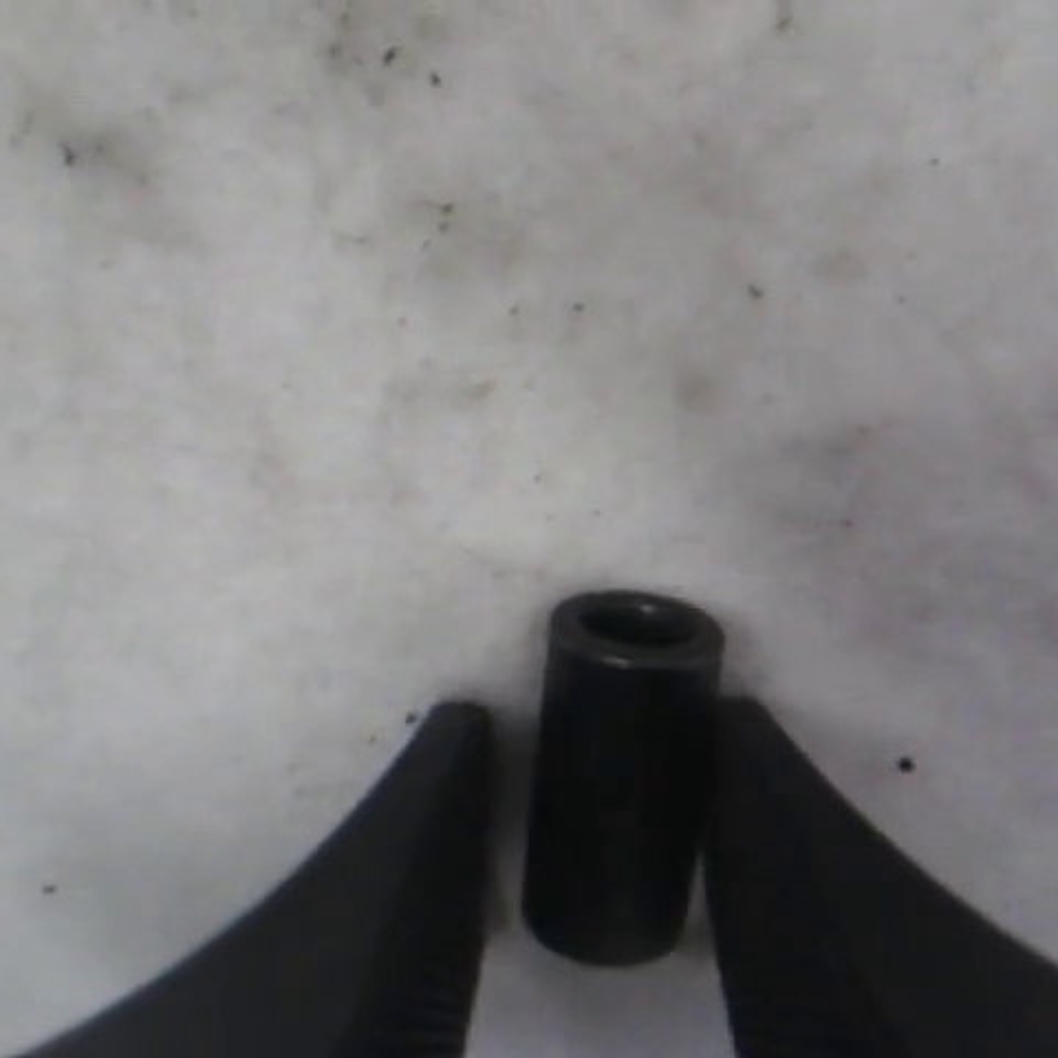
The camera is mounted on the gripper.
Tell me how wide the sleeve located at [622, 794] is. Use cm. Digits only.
1.8
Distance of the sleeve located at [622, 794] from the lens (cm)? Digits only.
10.3
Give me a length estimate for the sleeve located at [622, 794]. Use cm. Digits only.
3.8
